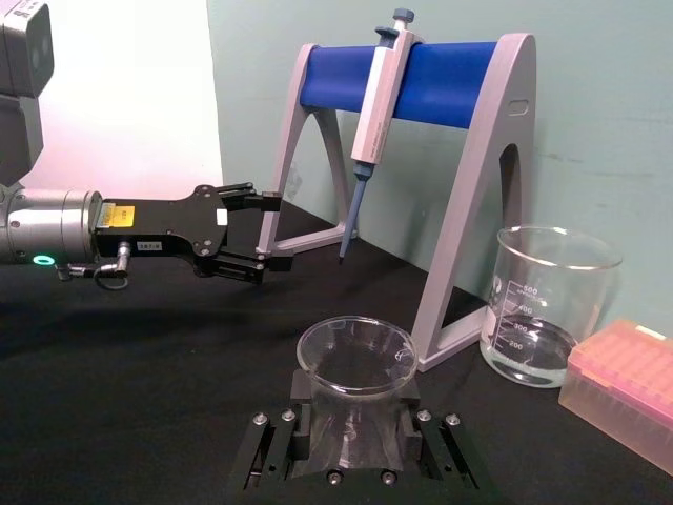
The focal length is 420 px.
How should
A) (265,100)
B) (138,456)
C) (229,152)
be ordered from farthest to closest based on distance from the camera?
(229,152)
(265,100)
(138,456)

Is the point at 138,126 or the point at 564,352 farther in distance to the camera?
the point at 138,126

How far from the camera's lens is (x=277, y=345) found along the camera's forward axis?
39.1cm

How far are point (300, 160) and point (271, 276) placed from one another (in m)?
0.301

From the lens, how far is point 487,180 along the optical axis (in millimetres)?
326

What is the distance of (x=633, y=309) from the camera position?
35.8cm

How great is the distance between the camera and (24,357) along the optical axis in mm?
366

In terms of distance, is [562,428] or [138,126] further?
[138,126]

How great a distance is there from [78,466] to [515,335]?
0.333 meters

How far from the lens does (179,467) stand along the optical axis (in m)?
0.269

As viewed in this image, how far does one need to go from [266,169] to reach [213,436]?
644mm

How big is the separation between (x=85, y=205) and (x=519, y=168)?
0.346 meters

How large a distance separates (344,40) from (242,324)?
42.1 centimetres

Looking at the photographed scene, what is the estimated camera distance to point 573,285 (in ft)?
1.009

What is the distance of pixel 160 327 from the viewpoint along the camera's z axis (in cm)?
41.3

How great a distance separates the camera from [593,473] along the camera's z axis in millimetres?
274

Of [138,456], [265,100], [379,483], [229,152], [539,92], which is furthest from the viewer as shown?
[229,152]

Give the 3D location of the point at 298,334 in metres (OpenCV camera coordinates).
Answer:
(-0.035, 0.081, 0.410)

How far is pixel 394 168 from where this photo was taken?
22.21 inches

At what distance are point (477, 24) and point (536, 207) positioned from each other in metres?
0.195

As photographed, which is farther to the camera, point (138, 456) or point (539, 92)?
point (539, 92)

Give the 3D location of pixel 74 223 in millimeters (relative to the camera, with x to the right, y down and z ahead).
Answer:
(-186, -21, 294)

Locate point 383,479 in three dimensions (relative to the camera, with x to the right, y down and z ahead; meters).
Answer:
(0.012, 0.057, 0.104)
